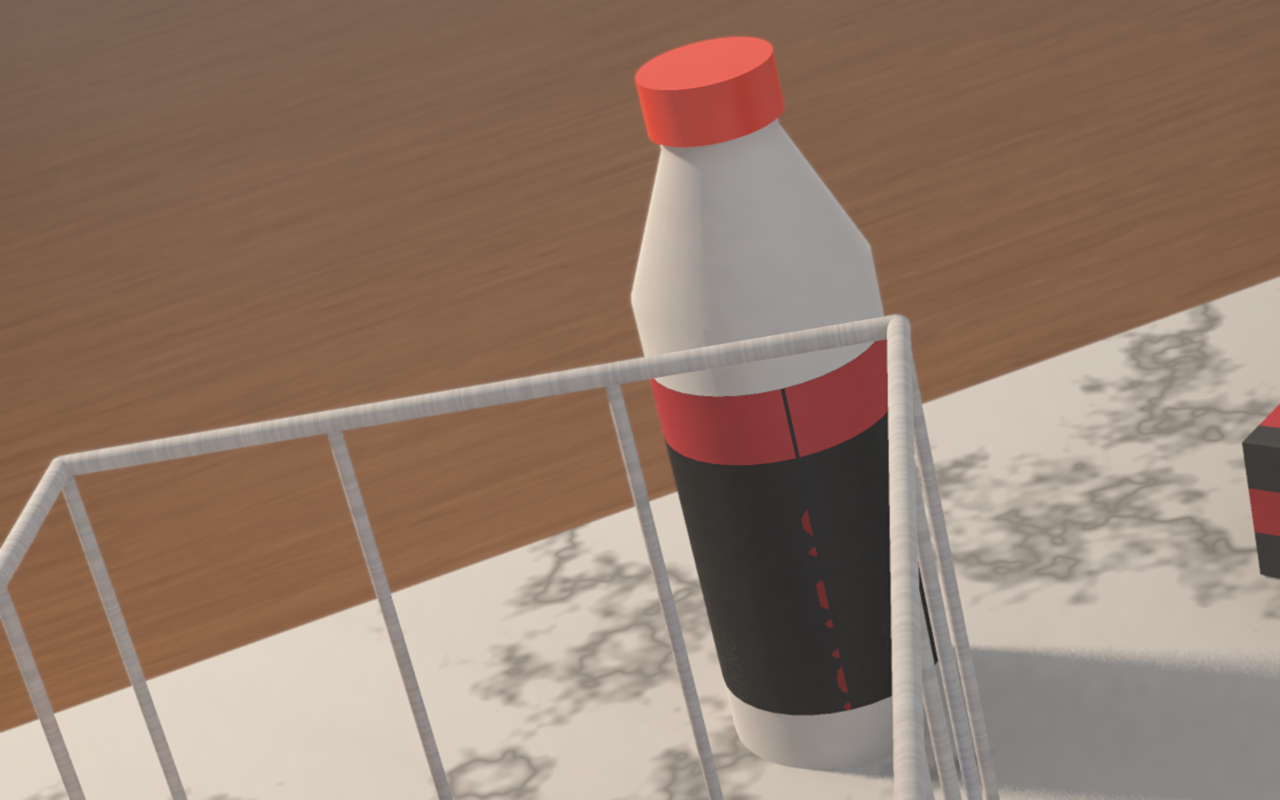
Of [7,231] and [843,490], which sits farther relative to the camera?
[7,231]

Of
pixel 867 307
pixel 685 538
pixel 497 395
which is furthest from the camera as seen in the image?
pixel 685 538

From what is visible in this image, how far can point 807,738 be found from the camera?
24.01 inches

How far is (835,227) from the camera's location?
57.3 centimetres

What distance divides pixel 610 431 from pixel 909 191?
0.510 metres

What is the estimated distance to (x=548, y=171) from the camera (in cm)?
294.6

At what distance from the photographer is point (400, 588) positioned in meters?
2.144

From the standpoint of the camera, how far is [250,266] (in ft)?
9.468

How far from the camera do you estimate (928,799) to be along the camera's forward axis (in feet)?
1.328

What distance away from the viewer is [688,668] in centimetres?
56.6

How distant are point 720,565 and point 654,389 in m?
0.043

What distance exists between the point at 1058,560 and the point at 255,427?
0.226 metres

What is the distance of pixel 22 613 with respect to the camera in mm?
2255

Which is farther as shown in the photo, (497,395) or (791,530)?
(791,530)

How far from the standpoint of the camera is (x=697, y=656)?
0.670 metres

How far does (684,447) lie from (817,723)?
0.073m

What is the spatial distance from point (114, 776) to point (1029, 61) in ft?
7.731

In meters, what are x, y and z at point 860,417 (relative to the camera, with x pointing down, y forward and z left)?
(0.004, 0.580, -0.048)

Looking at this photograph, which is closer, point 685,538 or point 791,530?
point 791,530

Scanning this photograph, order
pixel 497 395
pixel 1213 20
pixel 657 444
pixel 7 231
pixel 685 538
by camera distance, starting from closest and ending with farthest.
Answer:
pixel 497 395 → pixel 685 538 → pixel 657 444 → pixel 1213 20 → pixel 7 231

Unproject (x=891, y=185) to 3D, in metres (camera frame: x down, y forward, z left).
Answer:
(-0.217, 2.685, -0.254)

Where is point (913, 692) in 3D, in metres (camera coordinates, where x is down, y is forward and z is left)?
(0.044, 0.404, -0.042)

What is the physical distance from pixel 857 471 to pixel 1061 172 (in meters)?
2.081
